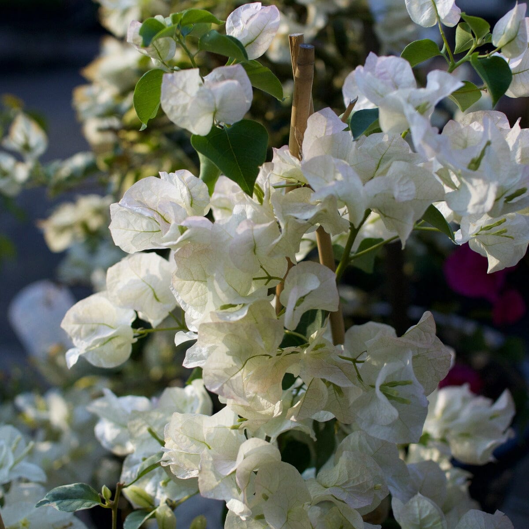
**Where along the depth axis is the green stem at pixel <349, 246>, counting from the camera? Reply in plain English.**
The green stem at pixel <349, 246> appears at a camera distance of 43.9 cm.

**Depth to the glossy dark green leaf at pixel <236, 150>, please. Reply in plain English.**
The glossy dark green leaf at pixel <236, 150> lies at roughly 40.7 cm from the camera.

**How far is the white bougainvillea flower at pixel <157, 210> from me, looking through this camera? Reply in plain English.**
The white bougainvillea flower at pixel <157, 210> sits 42.2 cm from the camera.

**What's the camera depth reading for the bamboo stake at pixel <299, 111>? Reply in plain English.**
From the lens, the bamboo stake at pixel <299, 111> is about 43.8 cm away.

